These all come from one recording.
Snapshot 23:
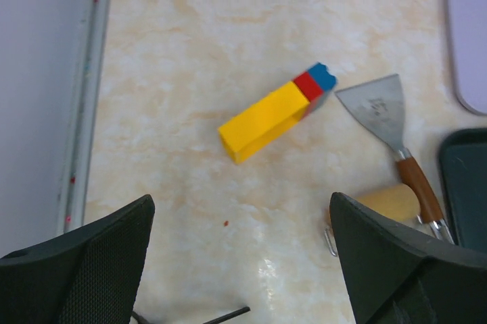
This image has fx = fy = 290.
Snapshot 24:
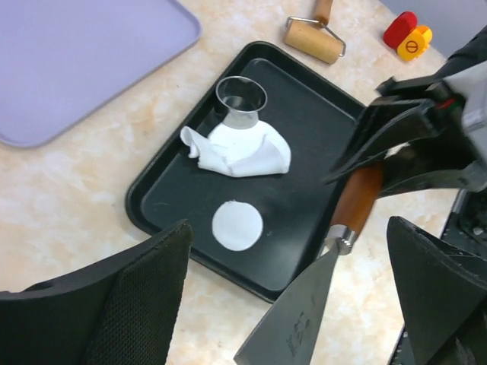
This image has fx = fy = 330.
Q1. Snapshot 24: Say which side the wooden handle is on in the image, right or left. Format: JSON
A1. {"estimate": "right"}

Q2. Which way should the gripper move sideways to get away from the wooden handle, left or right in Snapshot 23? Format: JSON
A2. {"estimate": "left"}

